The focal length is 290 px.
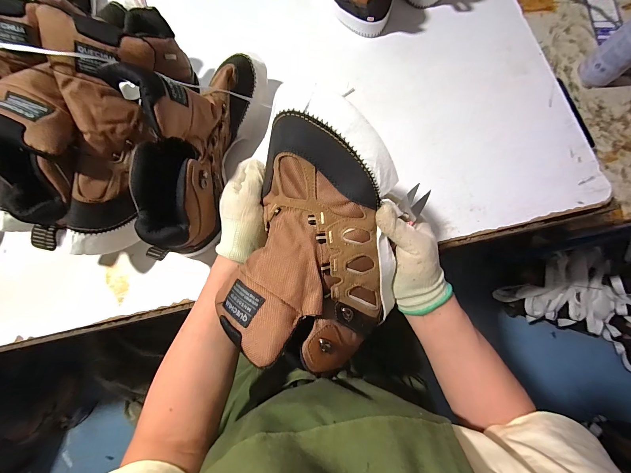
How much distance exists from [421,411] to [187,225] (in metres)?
0.301

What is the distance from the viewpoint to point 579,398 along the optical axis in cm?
111.5

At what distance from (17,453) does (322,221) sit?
1.410 meters

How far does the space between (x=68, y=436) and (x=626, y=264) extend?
2.061m

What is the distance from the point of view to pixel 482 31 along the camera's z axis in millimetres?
492

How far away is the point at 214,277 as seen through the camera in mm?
315

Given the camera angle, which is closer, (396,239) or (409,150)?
(396,239)

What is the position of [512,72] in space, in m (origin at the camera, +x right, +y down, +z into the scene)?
(0.324, -0.270, 0.472)

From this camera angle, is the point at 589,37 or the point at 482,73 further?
the point at 589,37

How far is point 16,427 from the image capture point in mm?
948

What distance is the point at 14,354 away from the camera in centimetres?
94.4

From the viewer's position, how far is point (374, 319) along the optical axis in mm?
308

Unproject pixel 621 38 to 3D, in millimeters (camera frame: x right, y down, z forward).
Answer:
(511, -330, 479)

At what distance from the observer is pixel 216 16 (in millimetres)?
496

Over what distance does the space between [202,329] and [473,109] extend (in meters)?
0.507

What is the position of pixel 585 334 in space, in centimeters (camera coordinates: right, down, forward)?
(100.6, 36.5, 107.0)

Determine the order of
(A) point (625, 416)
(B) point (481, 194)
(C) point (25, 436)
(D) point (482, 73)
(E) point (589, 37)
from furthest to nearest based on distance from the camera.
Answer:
(A) point (625, 416)
(C) point (25, 436)
(E) point (589, 37)
(D) point (482, 73)
(B) point (481, 194)

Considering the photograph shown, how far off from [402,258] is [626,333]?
128.9 centimetres

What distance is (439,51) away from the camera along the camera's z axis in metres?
0.489

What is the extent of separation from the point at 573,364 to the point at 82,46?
1.630 metres

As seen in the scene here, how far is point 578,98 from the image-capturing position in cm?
55.0

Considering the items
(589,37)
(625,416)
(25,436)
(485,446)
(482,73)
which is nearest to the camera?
(485,446)

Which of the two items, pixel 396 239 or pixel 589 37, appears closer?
pixel 396 239
